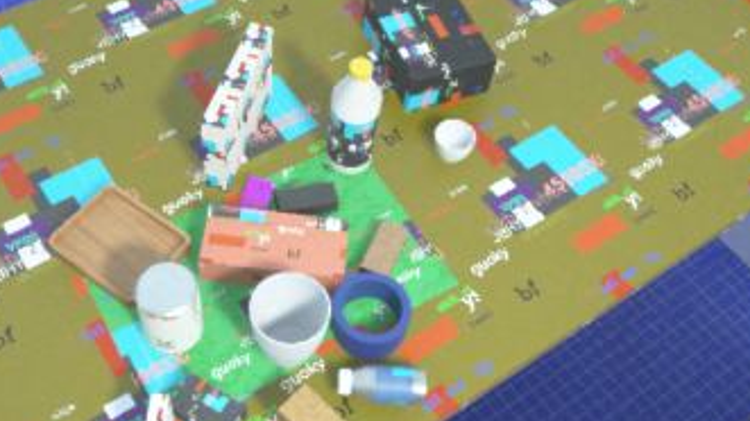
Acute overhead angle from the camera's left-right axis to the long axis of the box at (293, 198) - 16°
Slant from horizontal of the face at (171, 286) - 0°
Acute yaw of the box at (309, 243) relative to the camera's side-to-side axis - 4°
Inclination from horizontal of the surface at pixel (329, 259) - 0°
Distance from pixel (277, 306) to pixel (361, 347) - 115 millimetres
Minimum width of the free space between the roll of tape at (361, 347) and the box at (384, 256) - 11 millimetres
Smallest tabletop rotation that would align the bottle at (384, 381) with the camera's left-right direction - 1°
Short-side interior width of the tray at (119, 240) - 111 millimetres
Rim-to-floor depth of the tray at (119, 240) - 15 millimetres
